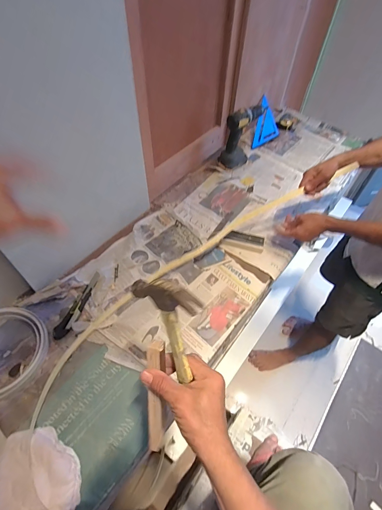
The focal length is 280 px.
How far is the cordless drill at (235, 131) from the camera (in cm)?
108.1
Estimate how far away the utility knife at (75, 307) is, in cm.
75.8
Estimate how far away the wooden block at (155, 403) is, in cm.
40.9
